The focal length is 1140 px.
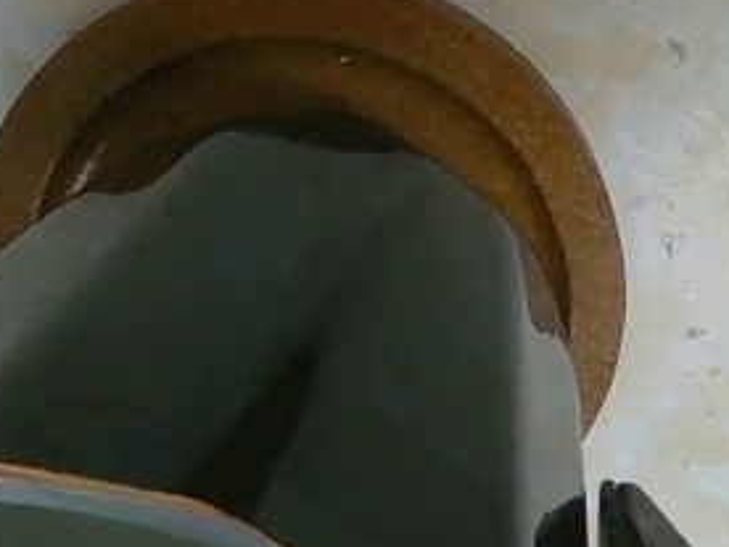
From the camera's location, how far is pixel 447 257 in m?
0.165

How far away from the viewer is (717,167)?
18.9 centimetres

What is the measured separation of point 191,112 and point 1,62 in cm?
3.5

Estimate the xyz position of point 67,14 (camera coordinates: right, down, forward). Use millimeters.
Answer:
(-47, -41, 193)

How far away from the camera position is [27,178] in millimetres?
193

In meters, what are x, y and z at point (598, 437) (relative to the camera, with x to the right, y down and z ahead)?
(0.044, 0.031, 0.210)

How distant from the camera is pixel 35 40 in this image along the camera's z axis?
0.196 meters

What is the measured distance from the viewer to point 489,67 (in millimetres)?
179

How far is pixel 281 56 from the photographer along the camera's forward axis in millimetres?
182

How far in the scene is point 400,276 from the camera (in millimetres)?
155

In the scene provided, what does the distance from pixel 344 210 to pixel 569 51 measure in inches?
1.88

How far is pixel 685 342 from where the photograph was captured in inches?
7.90

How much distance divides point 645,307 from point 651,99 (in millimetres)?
37

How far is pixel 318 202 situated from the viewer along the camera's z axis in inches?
6.66

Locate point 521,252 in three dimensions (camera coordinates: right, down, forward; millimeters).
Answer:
(26, -3, 182)
